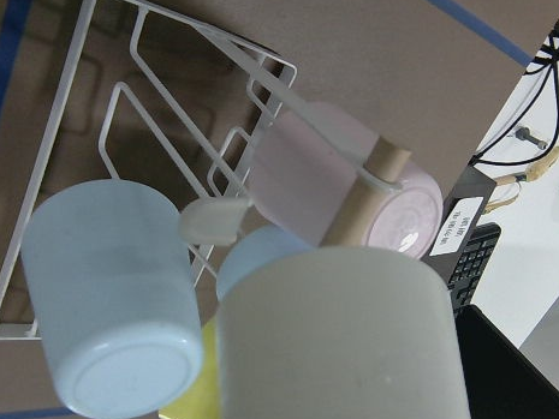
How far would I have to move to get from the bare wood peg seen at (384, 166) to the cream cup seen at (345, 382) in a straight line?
0.103 metres

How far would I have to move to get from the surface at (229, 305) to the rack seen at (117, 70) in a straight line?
0.208 metres

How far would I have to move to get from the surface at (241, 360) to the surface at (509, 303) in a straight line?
0.977 metres

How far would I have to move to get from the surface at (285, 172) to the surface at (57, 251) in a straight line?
0.112 metres

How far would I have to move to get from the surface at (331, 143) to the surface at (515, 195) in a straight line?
0.656 metres

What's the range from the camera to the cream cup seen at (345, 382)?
0.119 metres

